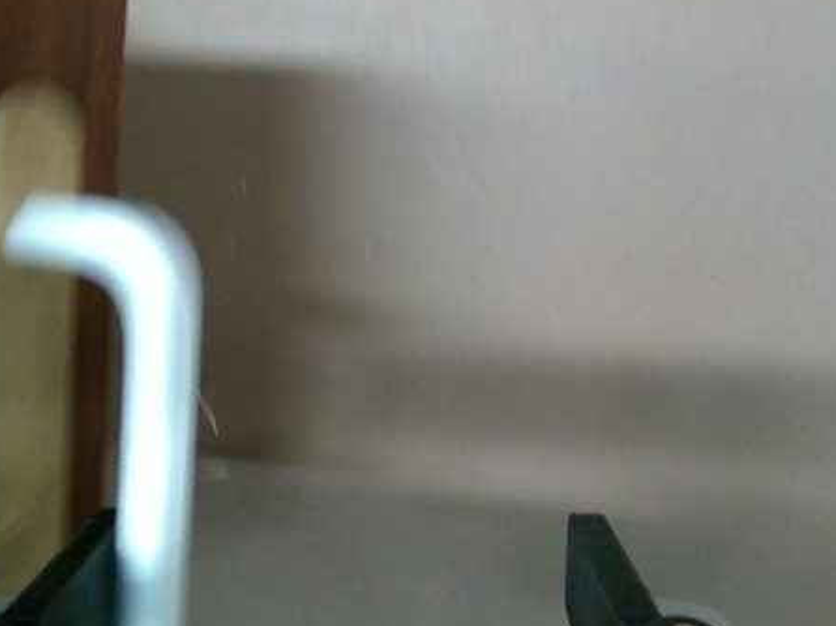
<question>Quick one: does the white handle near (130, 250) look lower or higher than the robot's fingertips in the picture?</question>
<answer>higher</answer>
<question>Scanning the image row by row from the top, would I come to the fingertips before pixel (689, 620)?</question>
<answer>yes</answer>
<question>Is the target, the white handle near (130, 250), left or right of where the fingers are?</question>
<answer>left</answer>
